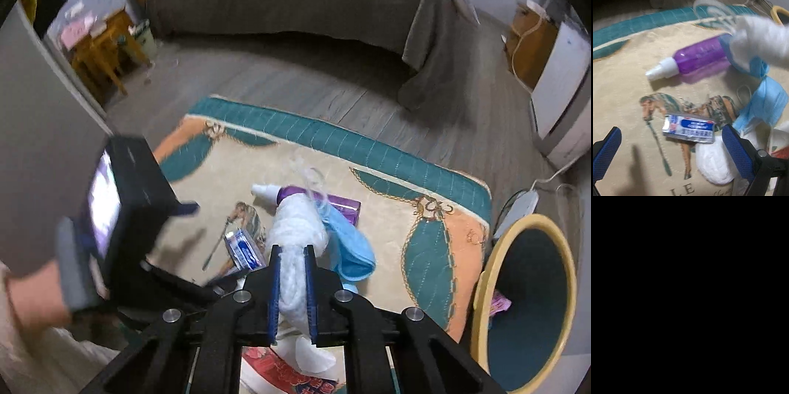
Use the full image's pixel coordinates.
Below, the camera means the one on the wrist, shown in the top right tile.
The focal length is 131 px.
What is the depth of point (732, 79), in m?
0.166
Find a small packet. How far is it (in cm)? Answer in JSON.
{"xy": [689, 128], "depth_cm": 13.1}
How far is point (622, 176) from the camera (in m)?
0.117
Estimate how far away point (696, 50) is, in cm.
14.9
